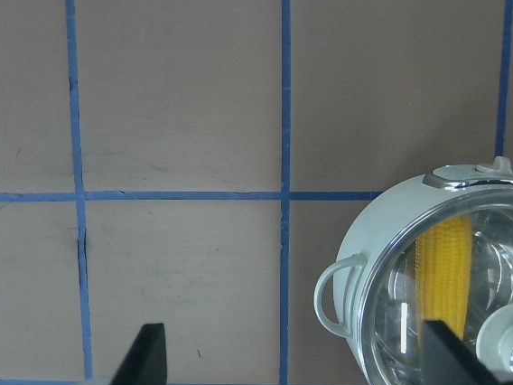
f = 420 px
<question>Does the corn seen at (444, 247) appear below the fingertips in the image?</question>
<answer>No.</answer>
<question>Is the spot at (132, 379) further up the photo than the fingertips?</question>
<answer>No.</answer>
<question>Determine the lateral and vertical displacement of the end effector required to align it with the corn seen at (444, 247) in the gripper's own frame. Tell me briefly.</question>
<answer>Move 16.2 cm right and 2.8 cm down.</answer>
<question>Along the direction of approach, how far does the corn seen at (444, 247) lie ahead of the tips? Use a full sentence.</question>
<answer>Projected onto the approach axis, the distance from the fingertips to the corn seen at (444, 247) comes to 22.6 cm.</answer>
